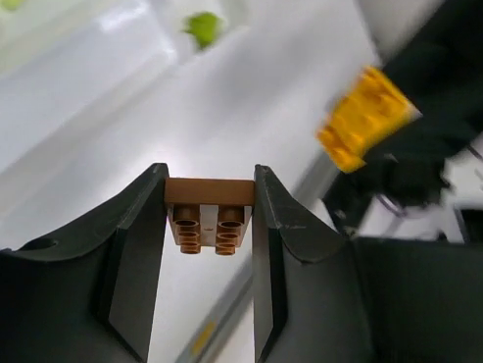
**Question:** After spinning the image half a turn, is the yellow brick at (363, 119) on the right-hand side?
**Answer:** no

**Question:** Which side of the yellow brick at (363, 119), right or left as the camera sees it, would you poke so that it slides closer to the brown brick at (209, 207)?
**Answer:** right

